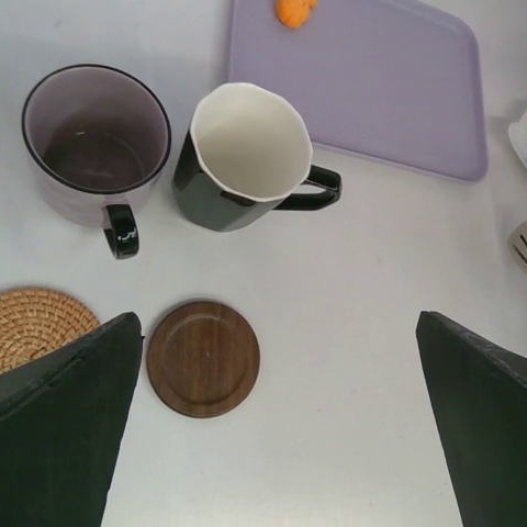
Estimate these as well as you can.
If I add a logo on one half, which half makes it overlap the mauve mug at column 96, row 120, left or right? left
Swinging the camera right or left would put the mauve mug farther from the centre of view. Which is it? right
